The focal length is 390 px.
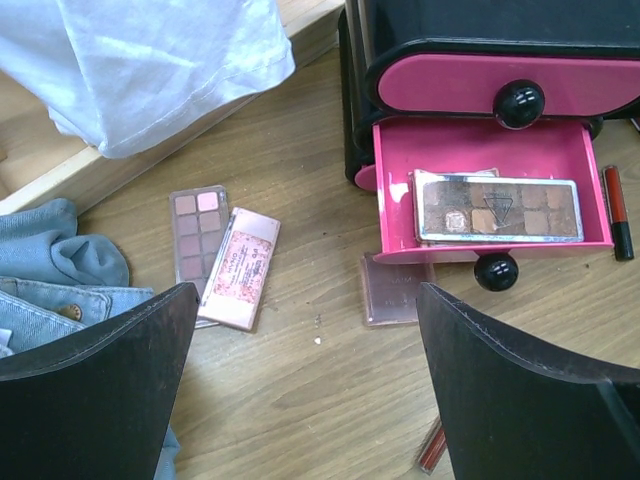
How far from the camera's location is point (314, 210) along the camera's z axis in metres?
0.38

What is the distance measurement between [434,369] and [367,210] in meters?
0.27

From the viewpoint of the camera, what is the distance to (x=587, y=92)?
10.18 inches

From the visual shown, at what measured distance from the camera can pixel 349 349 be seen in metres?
0.34

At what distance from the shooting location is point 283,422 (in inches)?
12.60

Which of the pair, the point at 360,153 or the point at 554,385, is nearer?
the point at 554,385

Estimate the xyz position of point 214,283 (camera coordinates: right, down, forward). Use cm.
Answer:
(-9.0, 3.2, 32.7)

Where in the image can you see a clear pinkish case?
(395, 295)

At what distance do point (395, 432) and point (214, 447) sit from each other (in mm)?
147

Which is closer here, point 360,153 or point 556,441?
point 556,441

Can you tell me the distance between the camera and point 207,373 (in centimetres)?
32.9

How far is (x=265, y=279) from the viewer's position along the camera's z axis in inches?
14.12

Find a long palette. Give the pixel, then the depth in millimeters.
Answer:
(497, 207), 301 millimeters

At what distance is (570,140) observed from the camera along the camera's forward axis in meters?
0.31

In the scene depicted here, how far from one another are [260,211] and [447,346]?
28.9 cm

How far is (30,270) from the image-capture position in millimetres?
289

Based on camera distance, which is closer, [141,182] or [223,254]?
[223,254]

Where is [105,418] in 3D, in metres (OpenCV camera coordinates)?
(-0.049, 0.040, 0.088)

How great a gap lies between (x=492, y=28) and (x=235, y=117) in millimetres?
269
